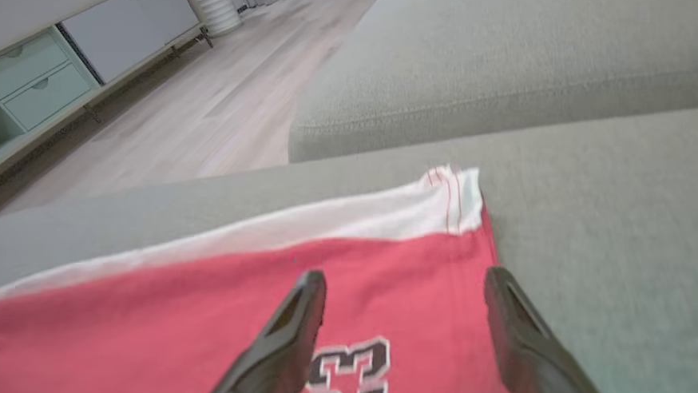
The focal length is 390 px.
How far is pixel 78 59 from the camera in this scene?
2.161 metres

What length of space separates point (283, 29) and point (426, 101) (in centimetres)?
251.0

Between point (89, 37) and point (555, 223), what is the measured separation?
8.453ft

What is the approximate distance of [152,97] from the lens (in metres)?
2.443

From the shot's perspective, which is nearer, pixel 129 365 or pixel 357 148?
pixel 129 365

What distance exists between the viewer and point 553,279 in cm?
14.8

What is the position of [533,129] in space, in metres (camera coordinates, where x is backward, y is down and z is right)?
(-0.259, -0.045, 0.123)

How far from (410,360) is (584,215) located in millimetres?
110

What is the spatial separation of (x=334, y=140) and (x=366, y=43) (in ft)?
0.595

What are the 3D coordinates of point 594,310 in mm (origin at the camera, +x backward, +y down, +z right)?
(-131, 41, 90)

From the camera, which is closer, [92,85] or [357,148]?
[357,148]

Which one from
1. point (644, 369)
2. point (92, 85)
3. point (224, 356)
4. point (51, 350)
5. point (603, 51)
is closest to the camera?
point (644, 369)

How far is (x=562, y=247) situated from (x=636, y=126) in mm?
124

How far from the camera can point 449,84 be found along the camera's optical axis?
0.428 m

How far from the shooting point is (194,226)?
0.289 meters

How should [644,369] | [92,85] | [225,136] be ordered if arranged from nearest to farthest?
[644,369] < [225,136] < [92,85]

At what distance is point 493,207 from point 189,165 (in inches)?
55.86

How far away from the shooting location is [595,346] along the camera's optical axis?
121mm

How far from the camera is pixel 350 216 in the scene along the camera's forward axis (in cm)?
19.9

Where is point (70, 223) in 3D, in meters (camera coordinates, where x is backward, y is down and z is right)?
(-0.386, 0.026, -0.252)

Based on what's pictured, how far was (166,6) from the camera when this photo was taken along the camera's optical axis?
267.4 cm

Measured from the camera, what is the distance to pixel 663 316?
0.395 feet

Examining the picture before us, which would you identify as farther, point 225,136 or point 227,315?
point 225,136
